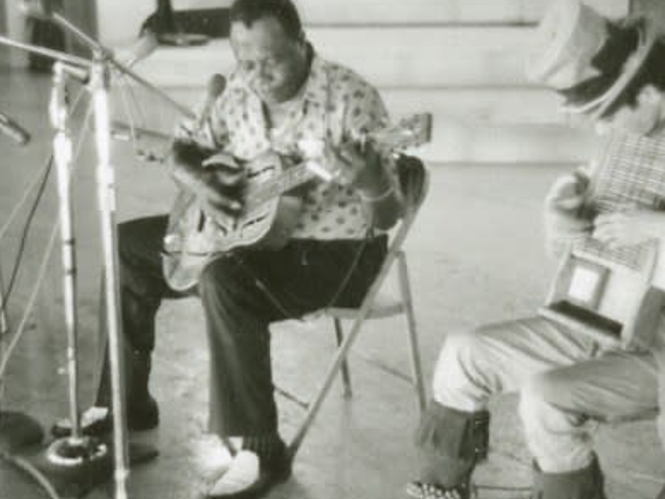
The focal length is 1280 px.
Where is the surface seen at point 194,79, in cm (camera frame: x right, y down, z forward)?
(-96, -118, 891)

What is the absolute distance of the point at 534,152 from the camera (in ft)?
26.1

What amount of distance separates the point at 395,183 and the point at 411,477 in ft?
2.82

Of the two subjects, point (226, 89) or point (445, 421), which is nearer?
point (445, 421)

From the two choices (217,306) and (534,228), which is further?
(534,228)

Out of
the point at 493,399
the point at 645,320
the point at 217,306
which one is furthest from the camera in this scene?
the point at 493,399

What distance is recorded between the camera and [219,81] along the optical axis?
3.91 m

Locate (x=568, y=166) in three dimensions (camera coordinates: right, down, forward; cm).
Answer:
(143, -50, 785)

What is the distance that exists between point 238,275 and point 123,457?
2.09ft

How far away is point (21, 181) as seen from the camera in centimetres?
734

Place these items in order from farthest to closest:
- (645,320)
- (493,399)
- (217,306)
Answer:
(493,399), (217,306), (645,320)

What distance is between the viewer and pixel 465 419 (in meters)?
3.03

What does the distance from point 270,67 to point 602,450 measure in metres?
1.49

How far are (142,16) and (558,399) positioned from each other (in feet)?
29.5

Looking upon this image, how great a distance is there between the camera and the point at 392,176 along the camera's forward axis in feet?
11.3

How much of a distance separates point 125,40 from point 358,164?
328 inches

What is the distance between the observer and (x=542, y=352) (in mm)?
3061

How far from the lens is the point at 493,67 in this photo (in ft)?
28.7

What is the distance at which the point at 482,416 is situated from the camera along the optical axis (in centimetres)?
305

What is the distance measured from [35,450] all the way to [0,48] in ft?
33.5

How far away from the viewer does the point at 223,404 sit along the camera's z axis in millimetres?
3457

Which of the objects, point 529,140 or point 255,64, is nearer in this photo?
point 255,64

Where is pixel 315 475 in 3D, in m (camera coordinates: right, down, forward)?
(-0.05, 0.65, 3.67)
